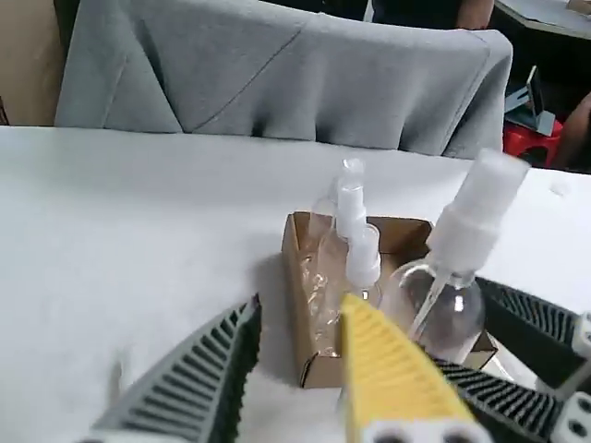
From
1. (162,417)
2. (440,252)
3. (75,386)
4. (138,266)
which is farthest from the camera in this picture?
(138,266)

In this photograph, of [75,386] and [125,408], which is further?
[75,386]

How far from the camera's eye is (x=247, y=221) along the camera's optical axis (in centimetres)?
44.5

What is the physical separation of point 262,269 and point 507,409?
28.8 cm

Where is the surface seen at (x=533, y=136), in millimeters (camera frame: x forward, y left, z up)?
(1460, -825, 299)

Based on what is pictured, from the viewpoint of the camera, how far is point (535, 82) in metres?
1.445

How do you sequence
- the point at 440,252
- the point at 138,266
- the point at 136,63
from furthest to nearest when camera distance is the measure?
the point at 136,63, the point at 138,266, the point at 440,252

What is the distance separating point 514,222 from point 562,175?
0.180 meters

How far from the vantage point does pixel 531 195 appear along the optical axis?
572 mm

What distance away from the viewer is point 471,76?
54.7 cm

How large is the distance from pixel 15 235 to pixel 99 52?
0.226 meters

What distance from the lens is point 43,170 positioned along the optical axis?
0.450 metres

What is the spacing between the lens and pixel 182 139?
0.535 metres

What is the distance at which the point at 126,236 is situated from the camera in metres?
0.402

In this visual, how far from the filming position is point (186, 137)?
540mm

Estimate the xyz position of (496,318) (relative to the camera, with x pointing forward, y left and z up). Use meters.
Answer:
(0.174, -0.083, -0.040)

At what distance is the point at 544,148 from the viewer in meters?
1.483

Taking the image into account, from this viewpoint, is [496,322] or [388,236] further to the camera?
[388,236]

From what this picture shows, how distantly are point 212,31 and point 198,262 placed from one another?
26.3cm

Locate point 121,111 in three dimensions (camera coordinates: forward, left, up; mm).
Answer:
(510, 213, 135)

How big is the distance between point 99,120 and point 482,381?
20.35 inches

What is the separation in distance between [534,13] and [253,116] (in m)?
1.709
